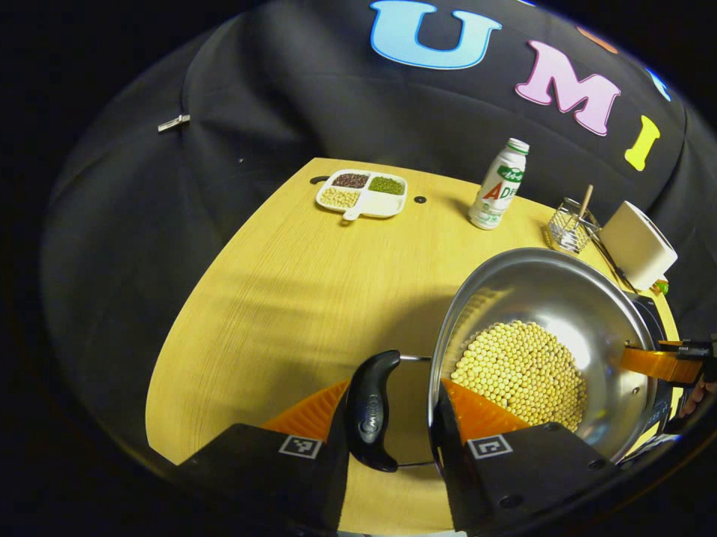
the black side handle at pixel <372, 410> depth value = 9 cm
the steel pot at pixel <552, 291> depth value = 18 cm
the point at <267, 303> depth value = 27 cm
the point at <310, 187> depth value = 46 cm
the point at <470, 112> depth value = 44 cm
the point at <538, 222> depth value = 45 cm
